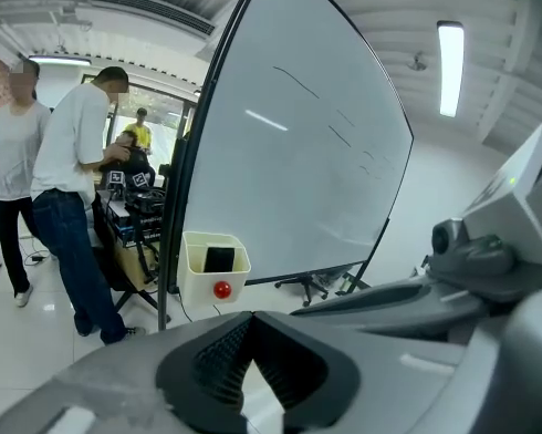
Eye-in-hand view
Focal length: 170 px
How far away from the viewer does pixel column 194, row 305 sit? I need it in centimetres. 26.5
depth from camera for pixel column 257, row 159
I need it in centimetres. 35.3
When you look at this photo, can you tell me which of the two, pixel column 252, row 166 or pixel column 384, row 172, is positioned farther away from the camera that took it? pixel column 384, row 172
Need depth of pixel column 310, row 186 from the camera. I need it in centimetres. 47.0
